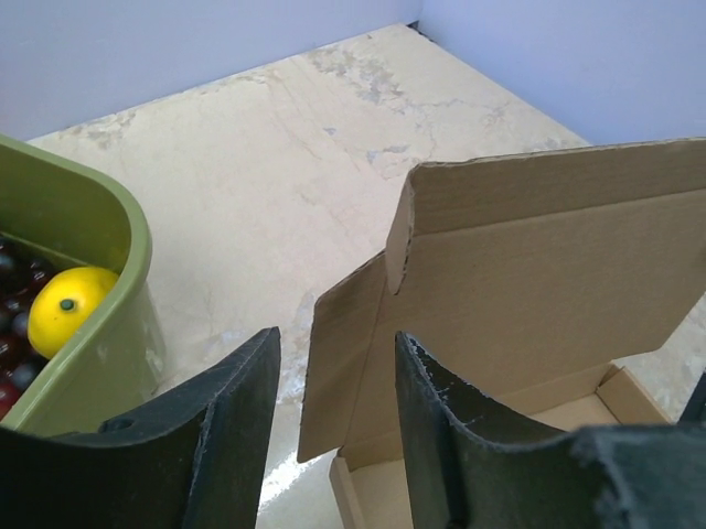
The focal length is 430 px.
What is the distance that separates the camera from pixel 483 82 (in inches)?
28.98

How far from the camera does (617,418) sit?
0.287 meters

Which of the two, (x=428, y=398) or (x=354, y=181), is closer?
(x=428, y=398)

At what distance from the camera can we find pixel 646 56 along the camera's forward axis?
2.002 ft

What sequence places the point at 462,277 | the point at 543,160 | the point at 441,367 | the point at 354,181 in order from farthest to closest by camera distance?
the point at 354,181
the point at 462,277
the point at 543,160
the point at 441,367

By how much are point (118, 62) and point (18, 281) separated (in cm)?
32.2

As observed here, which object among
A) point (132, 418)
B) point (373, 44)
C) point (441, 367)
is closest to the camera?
point (132, 418)

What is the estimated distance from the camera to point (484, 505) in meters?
0.055

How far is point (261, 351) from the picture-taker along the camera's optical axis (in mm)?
118

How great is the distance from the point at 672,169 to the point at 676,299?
0.113m

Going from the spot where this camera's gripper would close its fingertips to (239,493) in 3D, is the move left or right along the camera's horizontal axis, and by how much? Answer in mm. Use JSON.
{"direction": "left", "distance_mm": 18}

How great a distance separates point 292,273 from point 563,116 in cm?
57.6

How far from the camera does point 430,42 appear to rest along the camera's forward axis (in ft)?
2.582

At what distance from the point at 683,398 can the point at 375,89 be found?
1.846 ft

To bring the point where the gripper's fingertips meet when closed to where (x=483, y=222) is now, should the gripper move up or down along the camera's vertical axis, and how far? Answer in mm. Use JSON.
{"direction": "up", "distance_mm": 40}

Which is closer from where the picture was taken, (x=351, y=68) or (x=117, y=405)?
(x=117, y=405)

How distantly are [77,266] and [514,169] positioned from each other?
35.2cm

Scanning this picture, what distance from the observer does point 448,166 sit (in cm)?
11.9

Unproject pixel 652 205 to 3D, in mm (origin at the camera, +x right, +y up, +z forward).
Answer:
(119, 26, 174)

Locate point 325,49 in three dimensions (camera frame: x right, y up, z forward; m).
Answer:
(-0.057, 0.367, 0.715)

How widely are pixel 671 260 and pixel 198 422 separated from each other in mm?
229

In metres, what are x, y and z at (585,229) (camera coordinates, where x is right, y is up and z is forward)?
(0.089, 0.015, 0.168)

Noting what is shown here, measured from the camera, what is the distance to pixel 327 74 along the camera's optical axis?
67.1cm

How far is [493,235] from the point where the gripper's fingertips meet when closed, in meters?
0.065

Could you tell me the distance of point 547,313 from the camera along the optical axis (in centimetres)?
20.2

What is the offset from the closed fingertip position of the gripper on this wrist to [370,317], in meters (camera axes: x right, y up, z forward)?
(0.012, 0.006, 0.009)

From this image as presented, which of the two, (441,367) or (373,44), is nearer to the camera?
(441,367)
